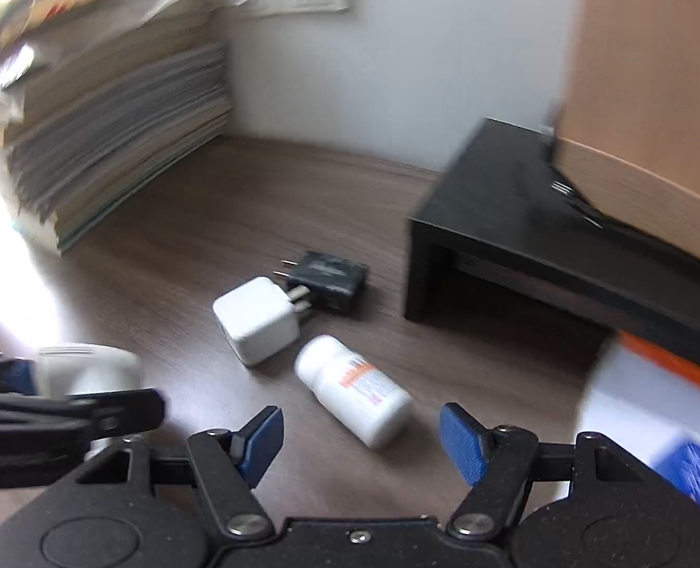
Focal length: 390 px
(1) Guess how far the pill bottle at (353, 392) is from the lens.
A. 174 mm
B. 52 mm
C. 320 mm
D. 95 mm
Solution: A
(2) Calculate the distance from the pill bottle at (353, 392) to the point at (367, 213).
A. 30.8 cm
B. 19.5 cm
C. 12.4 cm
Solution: B
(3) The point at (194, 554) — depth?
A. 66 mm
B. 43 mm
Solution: B
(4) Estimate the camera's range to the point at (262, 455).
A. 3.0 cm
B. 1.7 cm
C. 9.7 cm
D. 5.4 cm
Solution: C
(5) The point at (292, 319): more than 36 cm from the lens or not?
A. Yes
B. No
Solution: B
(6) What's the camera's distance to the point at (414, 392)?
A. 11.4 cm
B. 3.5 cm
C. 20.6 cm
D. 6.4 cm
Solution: C
